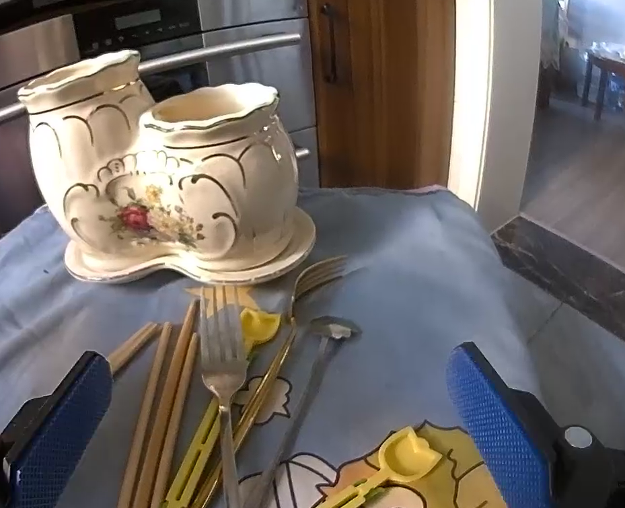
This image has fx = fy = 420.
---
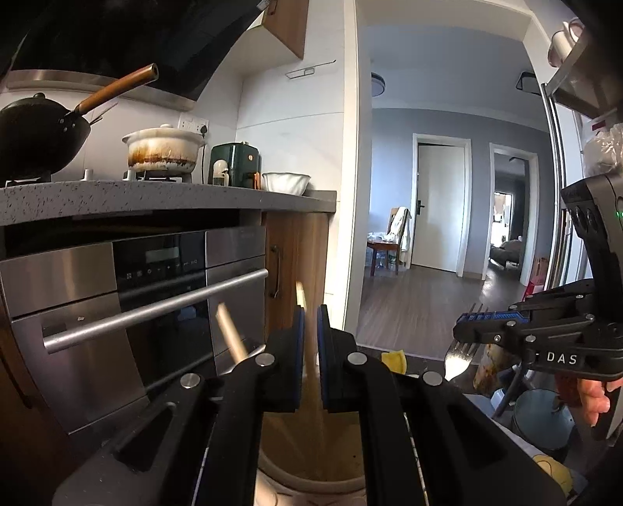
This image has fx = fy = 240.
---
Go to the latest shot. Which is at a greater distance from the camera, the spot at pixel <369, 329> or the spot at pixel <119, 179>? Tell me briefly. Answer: The spot at pixel <369, 329>, I'd say.
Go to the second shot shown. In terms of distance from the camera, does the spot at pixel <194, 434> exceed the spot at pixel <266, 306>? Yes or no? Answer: No.
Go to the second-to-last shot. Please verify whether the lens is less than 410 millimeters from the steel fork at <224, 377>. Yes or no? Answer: Yes.
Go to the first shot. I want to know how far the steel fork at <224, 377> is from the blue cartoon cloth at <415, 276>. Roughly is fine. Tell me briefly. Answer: About 139 millimeters apart.
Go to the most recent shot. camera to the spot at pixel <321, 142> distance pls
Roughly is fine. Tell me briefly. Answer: 951 millimeters or so.
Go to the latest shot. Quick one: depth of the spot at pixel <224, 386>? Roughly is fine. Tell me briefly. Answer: Estimated at 70 millimeters.
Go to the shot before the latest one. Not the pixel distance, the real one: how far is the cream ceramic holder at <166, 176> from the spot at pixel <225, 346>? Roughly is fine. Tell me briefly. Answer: Just about 101 millimeters.
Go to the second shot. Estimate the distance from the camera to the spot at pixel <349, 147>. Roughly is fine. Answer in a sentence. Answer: The camera is 891 millimeters from the spot at pixel <349, 147>.
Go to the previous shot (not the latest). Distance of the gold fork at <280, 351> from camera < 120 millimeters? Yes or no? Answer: No.
